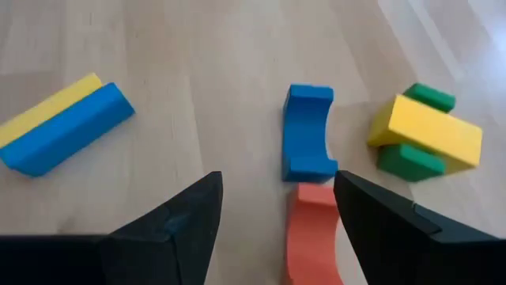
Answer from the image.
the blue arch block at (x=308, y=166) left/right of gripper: right
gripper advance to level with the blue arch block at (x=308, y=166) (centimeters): 4.4
